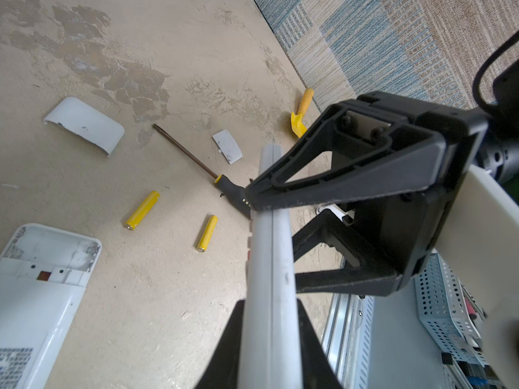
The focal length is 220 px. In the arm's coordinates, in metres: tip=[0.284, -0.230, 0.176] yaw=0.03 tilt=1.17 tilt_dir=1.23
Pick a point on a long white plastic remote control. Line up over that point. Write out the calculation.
Long white plastic remote control: at (272, 254)
Spot straight below the gripper: (146, 326)
Offset right in the image ≈ -0.020 m (measured in the arm's xy plane; from this camera angle, the point appears right of the landing spot)
Offset up in the image ≈ 0.014 m
Image right, in the arm's axes = (cos(yaw), sin(yaw)) = (cos(0.03), sin(0.03)) = (1.000, 0.030)
Image up, in the arm's axes = (-sin(yaw), cos(yaw)) = (-0.030, 1.000)
Move = offset right × image right + offset up × image up = -0.020 × (1.000, 0.030) + 0.014 × (-0.030, 1.000) = (-0.020, 0.013) m
Target = tip + move = (0.284, -0.230) + (-0.020, 0.013) = (0.264, -0.217) m
Length of the move = √((-0.020)² + 0.013²) = 0.024 m
Already lined up (within 0.02 m)? 0.024 ≥ 0.02, so no
